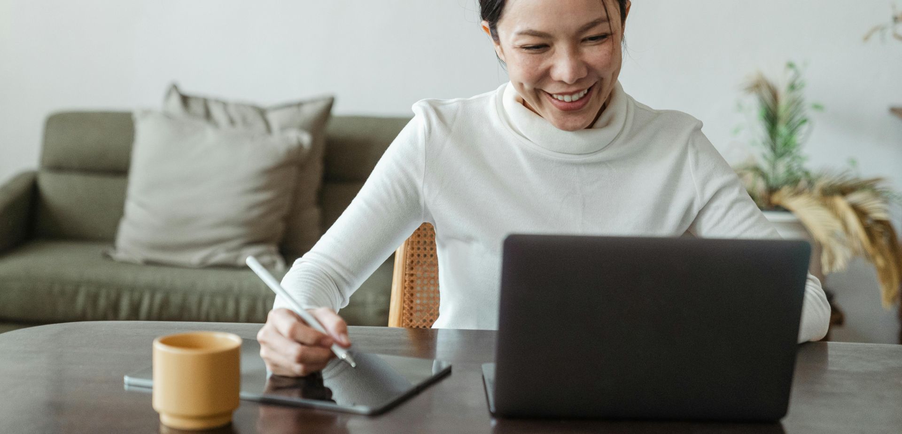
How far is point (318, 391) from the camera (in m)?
0.778
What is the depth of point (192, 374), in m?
0.651
